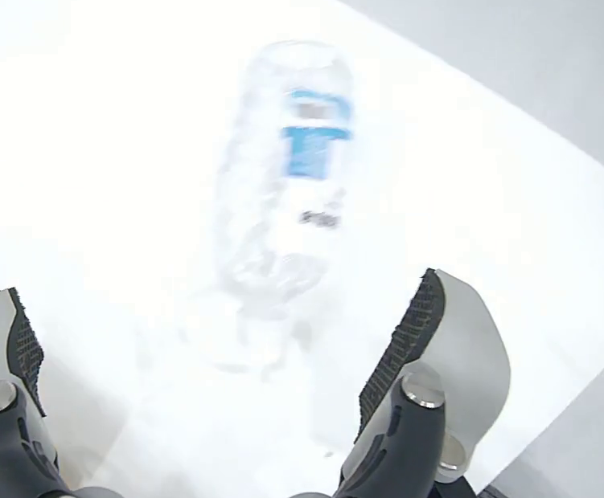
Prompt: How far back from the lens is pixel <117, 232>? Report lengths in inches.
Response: 11 in.

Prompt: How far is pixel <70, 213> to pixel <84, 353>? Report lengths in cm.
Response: 12 cm.

